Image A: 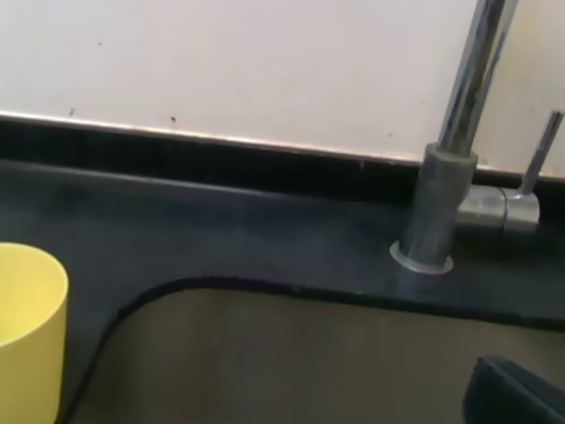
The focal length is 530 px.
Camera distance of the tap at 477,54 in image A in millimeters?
361 millimeters or so.
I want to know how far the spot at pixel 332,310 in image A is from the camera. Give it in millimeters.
389 millimeters, roughly.
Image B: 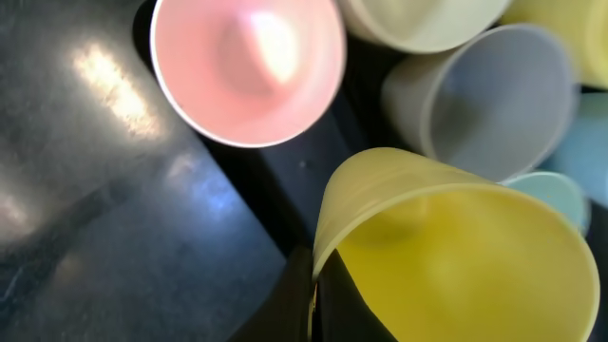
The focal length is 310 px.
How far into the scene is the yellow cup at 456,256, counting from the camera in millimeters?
Looks like 128 millimeters.
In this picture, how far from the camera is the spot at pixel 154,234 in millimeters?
That's 229 millimeters.
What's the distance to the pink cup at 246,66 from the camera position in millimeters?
The depth is 190 millimeters.
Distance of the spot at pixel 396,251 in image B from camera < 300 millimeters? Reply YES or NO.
YES
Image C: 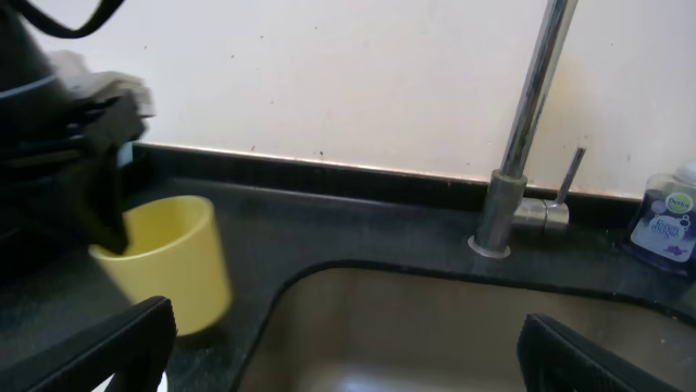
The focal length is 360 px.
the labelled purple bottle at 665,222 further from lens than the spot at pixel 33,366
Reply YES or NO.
YES
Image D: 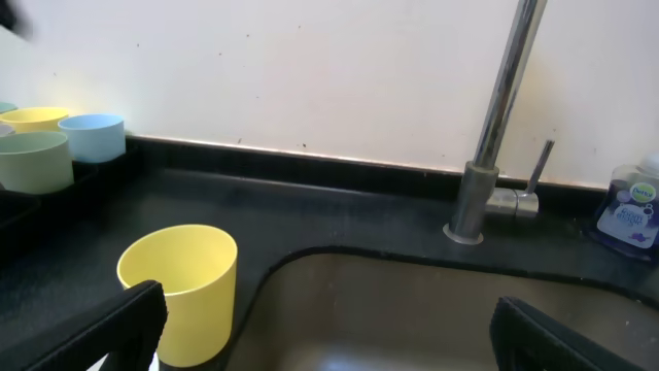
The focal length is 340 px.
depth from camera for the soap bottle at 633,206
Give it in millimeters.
384 millimeters from the camera.
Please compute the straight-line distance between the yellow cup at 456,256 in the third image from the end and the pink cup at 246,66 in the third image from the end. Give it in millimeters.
My estimate is 154 millimeters.
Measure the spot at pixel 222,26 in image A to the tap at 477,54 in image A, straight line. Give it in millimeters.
Close to 206 millimeters.
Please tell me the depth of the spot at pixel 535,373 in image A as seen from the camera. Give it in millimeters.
405 millimeters, roughly.
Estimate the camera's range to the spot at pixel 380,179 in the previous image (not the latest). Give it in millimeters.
Roughly 487 millimeters from the viewpoint.
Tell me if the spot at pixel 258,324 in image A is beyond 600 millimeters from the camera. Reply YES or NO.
NO
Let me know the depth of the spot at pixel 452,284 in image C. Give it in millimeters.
That's 375 millimeters.
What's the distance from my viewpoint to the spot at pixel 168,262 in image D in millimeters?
That's 267 millimeters.
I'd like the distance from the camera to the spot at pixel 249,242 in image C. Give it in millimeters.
The spot at pixel 249,242 in image C sits about 402 millimeters away.
